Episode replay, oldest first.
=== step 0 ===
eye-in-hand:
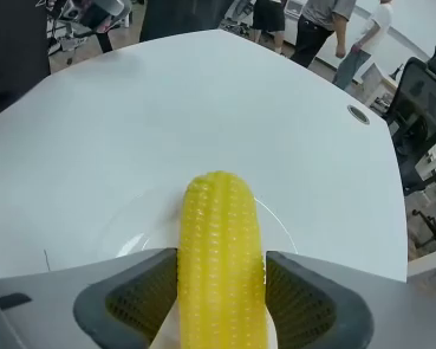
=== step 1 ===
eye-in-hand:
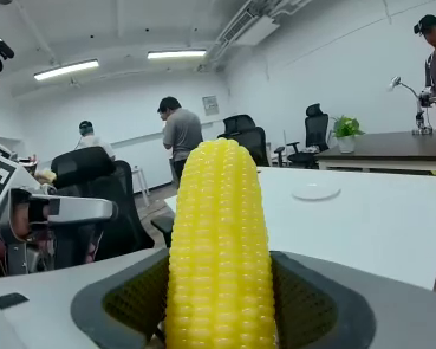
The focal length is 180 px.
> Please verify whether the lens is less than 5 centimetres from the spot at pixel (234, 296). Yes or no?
No
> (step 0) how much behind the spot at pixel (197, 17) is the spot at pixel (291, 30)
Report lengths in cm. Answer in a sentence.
The range offset of the spot at pixel (291, 30) beyond the spot at pixel (197, 17) is 208.2 centimetres.
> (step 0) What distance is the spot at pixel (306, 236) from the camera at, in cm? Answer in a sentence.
The estimated depth of the spot at pixel (306, 236) from the camera is 16.4 centimetres.
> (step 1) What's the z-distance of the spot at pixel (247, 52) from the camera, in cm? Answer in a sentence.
By my estimate, the spot at pixel (247, 52) is 393.2 centimetres from the camera.
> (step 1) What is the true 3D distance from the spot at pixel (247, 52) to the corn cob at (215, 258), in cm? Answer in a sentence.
A string stretched from the spot at pixel (247, 52) to the corn cob at (215, 258) would measure 500.9 centimetres.
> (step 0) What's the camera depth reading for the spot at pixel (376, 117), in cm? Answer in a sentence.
From where the picture was taken, the spot at pixel (376, 117) is about 38.3 centimetres away.
